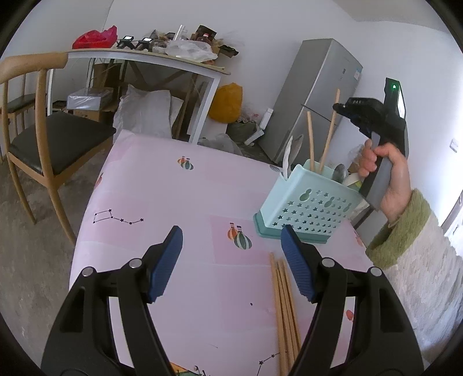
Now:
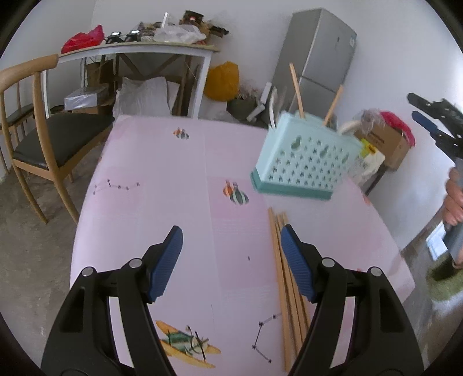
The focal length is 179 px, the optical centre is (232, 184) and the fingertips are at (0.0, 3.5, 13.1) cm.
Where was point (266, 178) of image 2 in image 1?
[271, 224]
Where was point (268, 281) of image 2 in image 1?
[267, 325]
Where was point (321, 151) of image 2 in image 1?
[326, 202]
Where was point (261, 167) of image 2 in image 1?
[267, 213]
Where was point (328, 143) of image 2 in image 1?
[334, 195]
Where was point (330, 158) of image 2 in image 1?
[333, 208]
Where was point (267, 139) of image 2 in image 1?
[276, 186]
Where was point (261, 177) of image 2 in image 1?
[265, 222]
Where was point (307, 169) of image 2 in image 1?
[310, 217]
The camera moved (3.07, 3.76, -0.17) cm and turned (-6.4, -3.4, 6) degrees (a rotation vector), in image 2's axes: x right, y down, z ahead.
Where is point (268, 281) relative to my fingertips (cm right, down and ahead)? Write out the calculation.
Same point in image 1: (267, 325)
Lens distortion: too large to triangulate
Estimated depth ≈ 19.0 cm
Right of the camera ≈ 4.3 cm
Down from the camera ≈ 11.7 cm
Offset = (right, down, depth) − fingertips = (4.3, 11.7, 19.0) − (0.0, 3.5, 13.1) = (4.3, 8.2, 5.9) cm
Would closing now pinch that exact spot? no
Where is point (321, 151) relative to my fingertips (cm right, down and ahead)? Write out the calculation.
Same point in image 1: (326, 202)
Lens distortion: too large to triangulate
Estimated depth ≈ 27.5 cm
Right of the camera ≈ 15.2 cm
Down from the camera ≈ -5.6 cm
Offset = (right, down, depth) − fingertips = (15.2, -5.6, 27.5) − (0.0, 3.5, 13.1) = (15.2, -9.1, 14.4) cm
Would closing now pinch that exact spot? no
